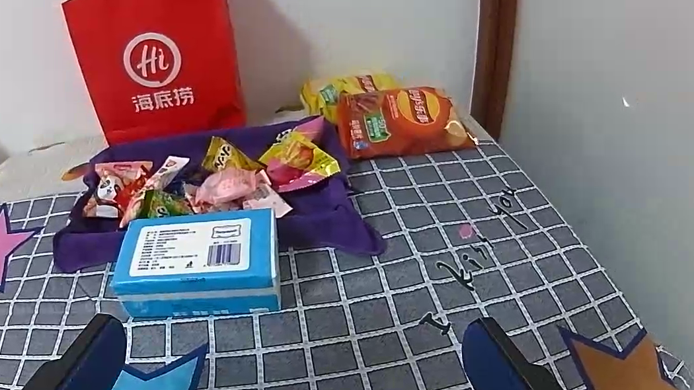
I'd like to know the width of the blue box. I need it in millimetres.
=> 99mm.
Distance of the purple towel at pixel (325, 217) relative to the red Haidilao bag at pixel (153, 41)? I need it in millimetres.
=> 339mm.
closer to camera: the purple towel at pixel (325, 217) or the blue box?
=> The blue box.
